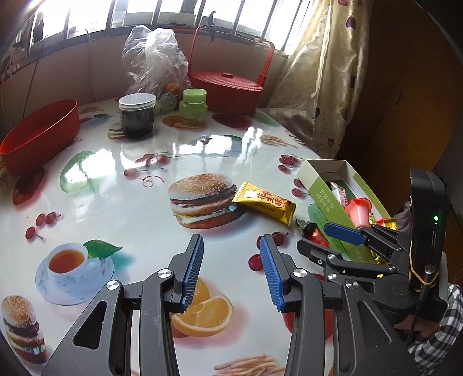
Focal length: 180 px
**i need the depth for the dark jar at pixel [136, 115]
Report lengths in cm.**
25.5 centimetres

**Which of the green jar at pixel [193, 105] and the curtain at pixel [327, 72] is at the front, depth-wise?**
the green jar

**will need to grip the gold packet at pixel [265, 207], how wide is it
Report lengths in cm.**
2.8 centimetres

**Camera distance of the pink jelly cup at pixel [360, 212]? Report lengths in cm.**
20.4 centimetres

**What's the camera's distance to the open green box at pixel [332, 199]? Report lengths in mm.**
228 millimetres

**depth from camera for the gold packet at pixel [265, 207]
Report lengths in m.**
0.213 metres

